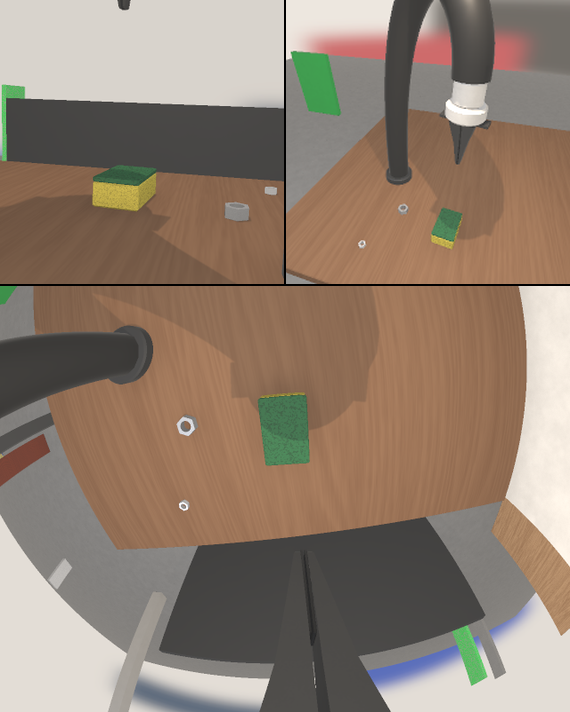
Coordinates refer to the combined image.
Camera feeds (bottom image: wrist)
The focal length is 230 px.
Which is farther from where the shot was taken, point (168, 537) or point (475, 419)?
point (168, 537)

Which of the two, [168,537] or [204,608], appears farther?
[204,608]

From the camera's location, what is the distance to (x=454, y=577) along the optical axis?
21.90 inches

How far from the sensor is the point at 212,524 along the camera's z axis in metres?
0.40

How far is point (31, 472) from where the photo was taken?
1184 millimetres

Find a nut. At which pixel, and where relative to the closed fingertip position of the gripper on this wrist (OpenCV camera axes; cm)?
(182, 426), offset (-15.5, -13.2, 19.8)

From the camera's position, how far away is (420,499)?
363 millimetres

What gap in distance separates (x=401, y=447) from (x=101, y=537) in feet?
7.09

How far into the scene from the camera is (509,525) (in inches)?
46.56

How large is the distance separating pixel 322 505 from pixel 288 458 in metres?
0.12

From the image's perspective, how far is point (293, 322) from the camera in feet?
0.76

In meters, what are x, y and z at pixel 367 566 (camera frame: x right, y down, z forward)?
(0.268, 0.216, 0.688)

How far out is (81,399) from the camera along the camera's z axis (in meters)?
0.27

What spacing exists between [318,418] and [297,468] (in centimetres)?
8.1

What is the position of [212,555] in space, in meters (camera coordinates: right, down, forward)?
(-0.284, 0.222, 0.857)

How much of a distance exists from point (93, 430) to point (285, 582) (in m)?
0.65

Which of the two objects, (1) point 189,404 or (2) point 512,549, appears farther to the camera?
(2) point 512,549

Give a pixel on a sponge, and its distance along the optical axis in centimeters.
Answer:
[285, 428], 27.2 centimeters

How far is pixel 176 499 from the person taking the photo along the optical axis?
37.4 cm
